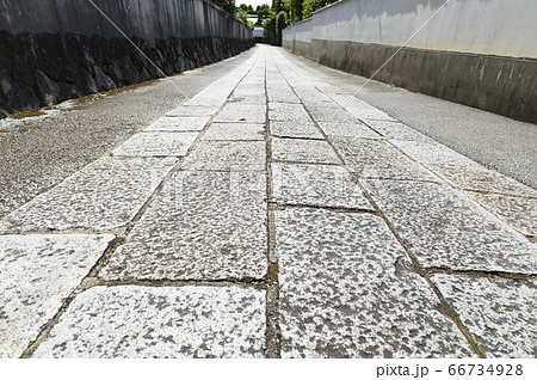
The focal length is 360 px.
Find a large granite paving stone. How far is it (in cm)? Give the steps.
Location: (160, 324)
Opposite edges: (50, 331), (263, 319)
Apparent span = √((263 − 50)² + (331 − 319)²) = 213 px
Actual span ≈ 45.0 cm
Distance from the camera = focal length × actual span / apparent span = 360 × 45.0 / 213 = 76.1 cm
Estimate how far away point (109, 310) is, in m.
0.77
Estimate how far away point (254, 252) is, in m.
0.81
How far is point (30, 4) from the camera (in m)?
1.12
